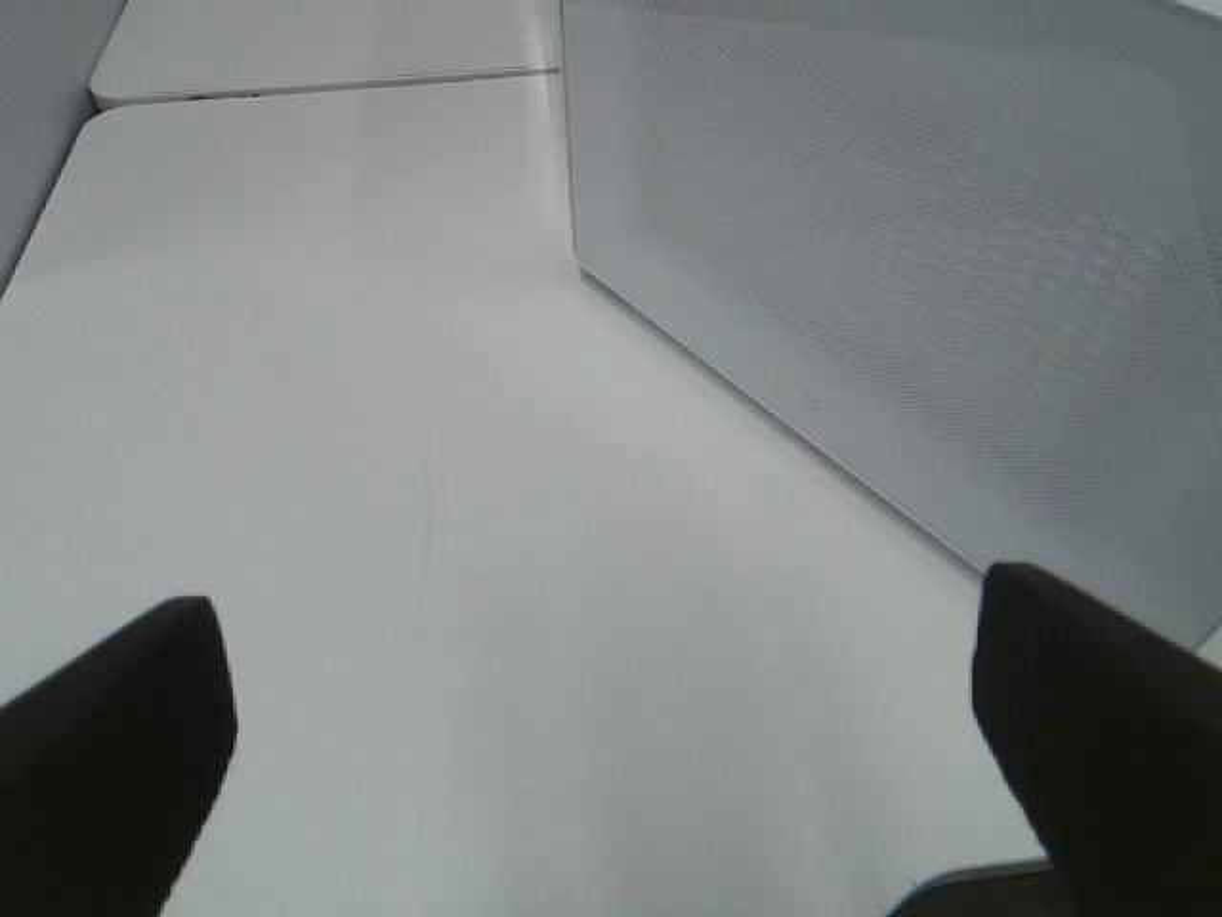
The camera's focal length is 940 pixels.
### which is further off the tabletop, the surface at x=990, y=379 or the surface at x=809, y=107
the surface at x=809, y=107

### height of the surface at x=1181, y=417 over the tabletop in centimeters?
14.1 centimetres

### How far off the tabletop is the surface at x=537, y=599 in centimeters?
0.0 centimetres

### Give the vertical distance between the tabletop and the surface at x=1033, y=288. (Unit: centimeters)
15.5 centimetres

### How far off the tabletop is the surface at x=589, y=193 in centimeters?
6.7 centimetres

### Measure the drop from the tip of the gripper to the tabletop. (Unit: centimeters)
25.1 centimetres

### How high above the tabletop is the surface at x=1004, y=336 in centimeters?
13.2 centimetres

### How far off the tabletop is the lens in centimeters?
36.4 centimetres

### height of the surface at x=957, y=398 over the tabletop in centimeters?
9.4 centimetres

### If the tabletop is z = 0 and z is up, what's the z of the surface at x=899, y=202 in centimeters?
15.9 centimetres

